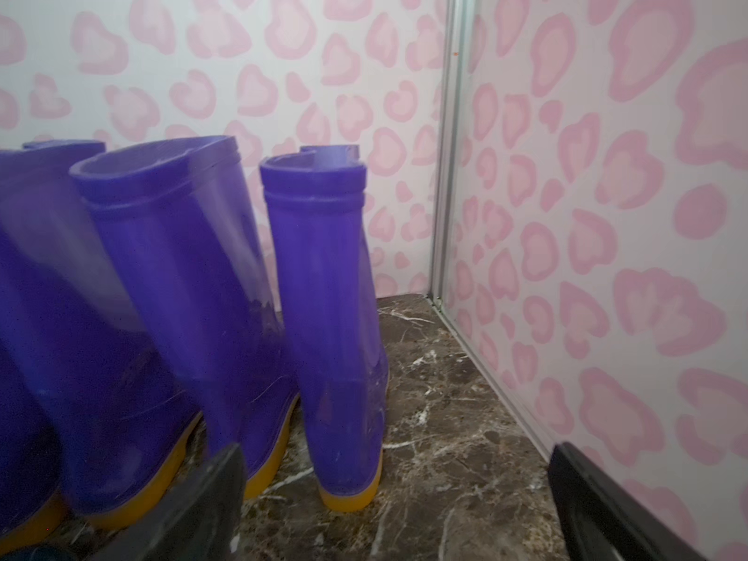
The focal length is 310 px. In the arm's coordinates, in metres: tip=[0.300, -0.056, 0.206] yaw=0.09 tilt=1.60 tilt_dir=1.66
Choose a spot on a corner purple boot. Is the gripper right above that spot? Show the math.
Corner purple boot: pixel (165, 193)
Where the gripper would land: below the image
Gap right in the image: about -0.114 m
Gap up in the image: about 0.092 m
Image right, in the arm's axes = (cos(yaw), sin(yaw)) = (cos(0.09), sin(0.09)) = (0.996, 0.090)
Image up, in the arm's axes = (-sin(yaw), cos(yaw)) = (-0.090, 0.996)
Move = gap right * image right + gap up * image up = -0.114 * (0.996, 0.090) + 0.092 * (-0.090, 0.996) = (-0.122, 0.081) m
Target = tip + move = (0.300, -0.056) + (-0.122, 0.081) = (0.178, 0.025) m
Distance to move = sqrt((-0.122)^2 + 0.081^2) = 0.146 m
Lined up (within 0.02 m)? 0.146 >= 0.02, so no
